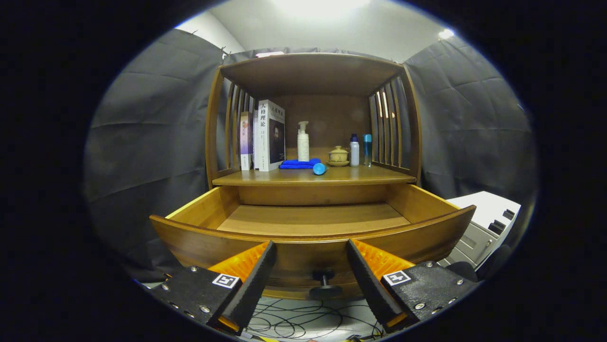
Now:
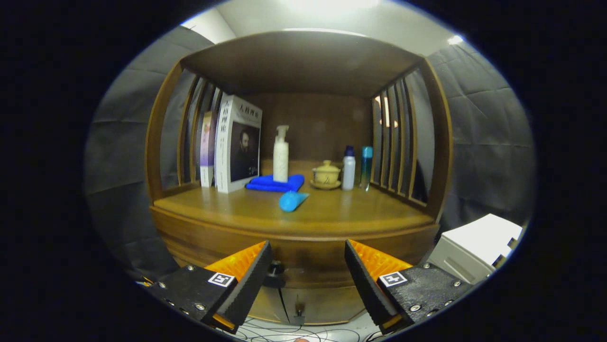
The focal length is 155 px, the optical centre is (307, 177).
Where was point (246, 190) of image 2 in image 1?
[279, 170]
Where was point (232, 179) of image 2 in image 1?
[271, 161]
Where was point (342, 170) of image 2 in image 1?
[350, 152]
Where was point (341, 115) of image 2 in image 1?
[346, 111]
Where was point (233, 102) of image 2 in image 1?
[268, 105]
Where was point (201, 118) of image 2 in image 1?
[239, 117]
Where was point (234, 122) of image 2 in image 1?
[270, 119]
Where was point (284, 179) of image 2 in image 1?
[307, 160]
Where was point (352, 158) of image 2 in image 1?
[356, 143]
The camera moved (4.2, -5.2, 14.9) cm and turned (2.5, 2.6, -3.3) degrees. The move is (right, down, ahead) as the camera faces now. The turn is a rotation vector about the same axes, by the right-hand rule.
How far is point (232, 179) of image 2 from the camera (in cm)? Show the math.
Match in image 1: (271, 161)
Lens distortion: too large to triangulate
Depth ~ 34.5 cm
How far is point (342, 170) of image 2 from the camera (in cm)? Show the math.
Match in image 1: (350, 152)
Lens distortion: small
With the camera's turn undone = (350, 152) rotated by (-2.5, -2.6, 3.3) degrees = (343, 161)
Disparity in y = 161 - 170 = -9 px, too small to triangulate
Depth ~ 42.1 cm
